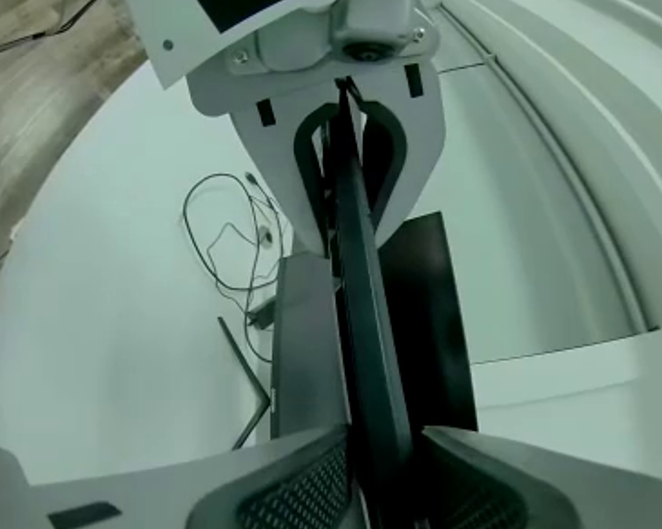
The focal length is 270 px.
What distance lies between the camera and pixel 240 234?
2.327 ft

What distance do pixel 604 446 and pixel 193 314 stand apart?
912mm

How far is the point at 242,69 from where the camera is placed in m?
0.100

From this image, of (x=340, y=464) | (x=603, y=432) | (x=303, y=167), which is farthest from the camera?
(x=603, y=432)

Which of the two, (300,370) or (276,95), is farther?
(300,370)

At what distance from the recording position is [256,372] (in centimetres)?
62.4

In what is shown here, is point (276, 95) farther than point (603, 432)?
No

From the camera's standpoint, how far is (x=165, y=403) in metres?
0.429

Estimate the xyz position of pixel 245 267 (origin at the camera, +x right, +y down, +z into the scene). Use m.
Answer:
(-0.217, 0.005, 0.700)

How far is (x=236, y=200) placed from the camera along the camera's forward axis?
0.726m

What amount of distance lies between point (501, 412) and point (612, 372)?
0.274 meters

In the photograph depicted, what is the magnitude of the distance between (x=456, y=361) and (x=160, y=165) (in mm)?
668

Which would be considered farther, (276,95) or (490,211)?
(490,211)

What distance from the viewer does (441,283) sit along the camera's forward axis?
40.8 centimetres

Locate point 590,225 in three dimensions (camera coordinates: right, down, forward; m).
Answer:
(0.894, -0.165, 0.702)

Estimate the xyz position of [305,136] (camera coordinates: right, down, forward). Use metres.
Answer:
(-0.014, -0.063, 0.133)

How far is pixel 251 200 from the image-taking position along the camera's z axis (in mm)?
774

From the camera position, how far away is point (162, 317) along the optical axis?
1.566 ft

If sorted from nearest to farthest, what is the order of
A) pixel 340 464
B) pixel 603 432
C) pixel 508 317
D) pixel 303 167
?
pixel 340 464, pixel 303 167, pixel 603 432, pixel 508 317

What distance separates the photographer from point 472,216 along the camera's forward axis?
3.057 feet

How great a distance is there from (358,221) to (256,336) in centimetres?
60.7

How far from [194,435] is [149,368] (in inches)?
6.03

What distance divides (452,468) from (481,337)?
0.787 m
